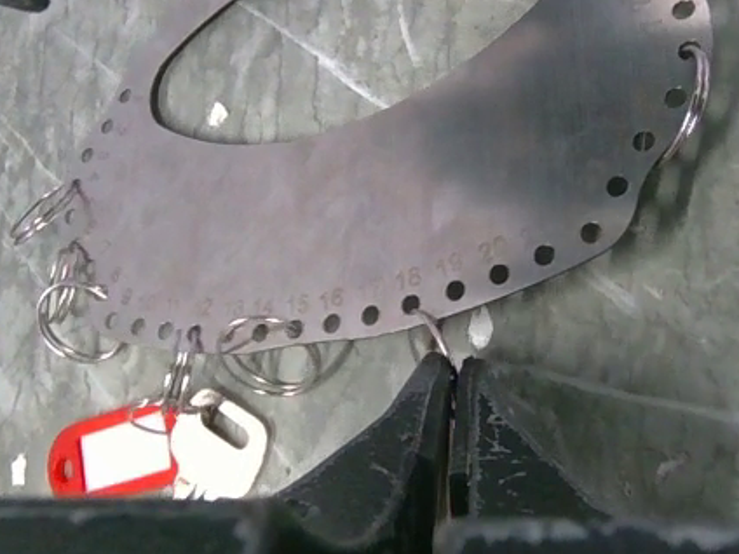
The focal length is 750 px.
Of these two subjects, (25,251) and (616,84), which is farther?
(25,251)

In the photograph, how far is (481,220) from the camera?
156mm

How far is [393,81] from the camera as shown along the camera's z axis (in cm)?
17.7

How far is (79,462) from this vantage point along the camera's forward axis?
0.690ft

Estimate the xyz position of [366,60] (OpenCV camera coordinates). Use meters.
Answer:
(0.000, -0.052, 0.182)

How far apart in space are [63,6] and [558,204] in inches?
6.96

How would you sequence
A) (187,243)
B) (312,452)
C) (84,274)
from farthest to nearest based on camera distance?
(84,274)
(187,243)
(312,452)

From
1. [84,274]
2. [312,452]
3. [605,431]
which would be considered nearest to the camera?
[605,431]

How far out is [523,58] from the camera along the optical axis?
157mm

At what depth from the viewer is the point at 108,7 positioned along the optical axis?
235mm

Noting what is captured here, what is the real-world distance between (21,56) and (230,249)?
11.4 cm

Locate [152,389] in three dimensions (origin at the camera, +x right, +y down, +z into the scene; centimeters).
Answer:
(-5.4, 2.9, 20.2)

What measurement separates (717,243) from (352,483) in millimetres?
87

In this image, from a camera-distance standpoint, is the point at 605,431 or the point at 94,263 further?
the point at 94,263

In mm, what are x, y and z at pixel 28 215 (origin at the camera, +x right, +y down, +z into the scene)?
(-98, -18, 238)

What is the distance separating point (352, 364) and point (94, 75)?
0.125m

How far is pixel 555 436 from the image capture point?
0.144 meters

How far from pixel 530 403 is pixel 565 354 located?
0.012m

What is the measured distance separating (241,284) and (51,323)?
0.232ft

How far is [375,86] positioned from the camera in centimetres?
18.0

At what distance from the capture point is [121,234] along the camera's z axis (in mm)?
213

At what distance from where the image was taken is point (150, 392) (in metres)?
0.202

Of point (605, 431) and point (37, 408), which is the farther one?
point (37, 408)
